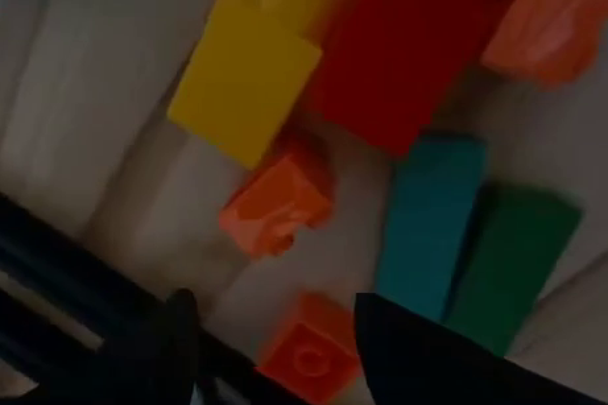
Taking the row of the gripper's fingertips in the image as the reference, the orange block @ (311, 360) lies below it.
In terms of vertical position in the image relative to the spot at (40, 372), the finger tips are further up.
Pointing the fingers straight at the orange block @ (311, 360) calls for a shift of 0.016 meters to the right and 0.045 meters down.
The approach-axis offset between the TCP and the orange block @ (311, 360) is 0.042 meters.
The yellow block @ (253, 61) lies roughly 0.068 meters from the fingertips.
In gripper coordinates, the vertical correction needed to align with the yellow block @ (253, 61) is 0.061 meters up.
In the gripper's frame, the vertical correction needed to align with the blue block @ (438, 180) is 0.027 meters up.
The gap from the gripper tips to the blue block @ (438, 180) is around 0.067 meters.
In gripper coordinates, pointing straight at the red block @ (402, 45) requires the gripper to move up.
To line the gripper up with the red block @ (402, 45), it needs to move 0.029 meters to the right.
